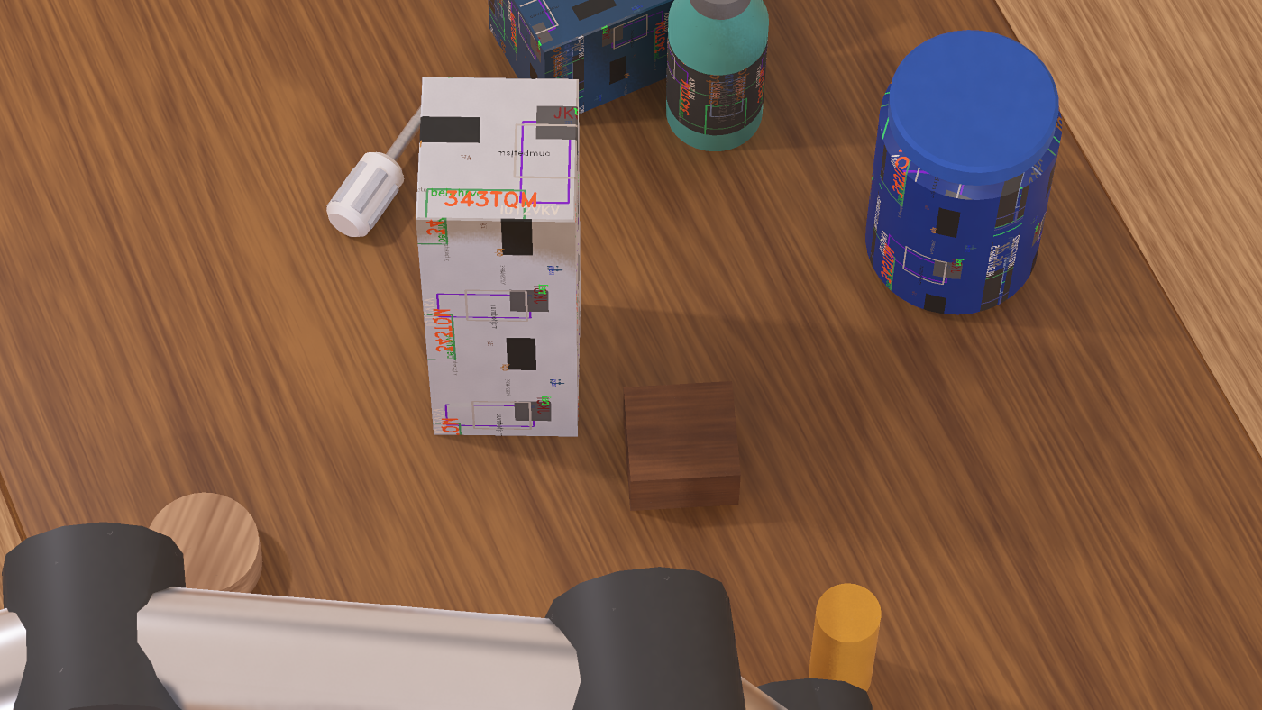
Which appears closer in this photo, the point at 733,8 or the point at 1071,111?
the point at 733,8

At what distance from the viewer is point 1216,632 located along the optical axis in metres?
1.729

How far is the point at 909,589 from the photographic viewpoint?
5.704 ft

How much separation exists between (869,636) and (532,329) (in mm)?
204

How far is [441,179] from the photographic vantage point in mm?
1611

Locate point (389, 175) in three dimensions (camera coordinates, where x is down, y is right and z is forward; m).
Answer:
(-0.087, -0.117, 1.820)

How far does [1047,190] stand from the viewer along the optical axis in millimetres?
1747

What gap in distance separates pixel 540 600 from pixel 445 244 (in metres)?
0.201

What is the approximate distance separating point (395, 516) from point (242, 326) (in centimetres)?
12.7

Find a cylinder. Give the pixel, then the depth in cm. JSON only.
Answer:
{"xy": [214, 541], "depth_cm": 172.4}

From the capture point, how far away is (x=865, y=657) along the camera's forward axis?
5.483ft

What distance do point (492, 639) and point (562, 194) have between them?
29.9cm

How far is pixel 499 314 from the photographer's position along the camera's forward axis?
1.673 m

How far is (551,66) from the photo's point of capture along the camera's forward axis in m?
1.812

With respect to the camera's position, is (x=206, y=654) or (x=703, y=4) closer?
(x=206, y=654)

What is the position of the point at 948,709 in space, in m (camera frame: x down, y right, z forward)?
(0.161, 0.144, 1.710)

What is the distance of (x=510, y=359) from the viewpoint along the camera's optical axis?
1709mm

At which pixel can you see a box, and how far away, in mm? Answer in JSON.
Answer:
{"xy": [500, 254], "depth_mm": 1627}
